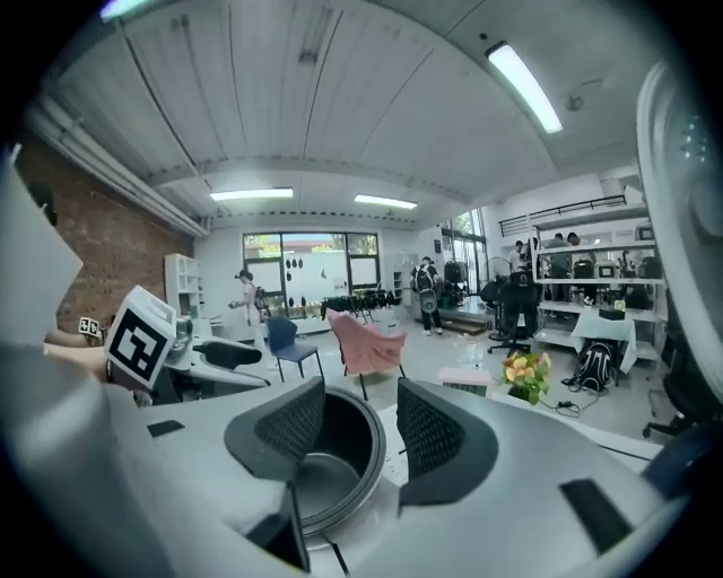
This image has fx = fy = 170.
Tell me if point (494, 157) is beyond 1 m from the camera. (Y/N)
Answer:
Y
Is point (334, 238) less than 2.1 m away from where the picture was taken? (Y/N)
Answer:
N
Straight-line distance, point (494, 157) to point (385, 167) in metres?
Answer:
1.69 m
Check whether point (329, 140) lies at a greater depth than point (385, 167). (Y/N)
Answer:
N
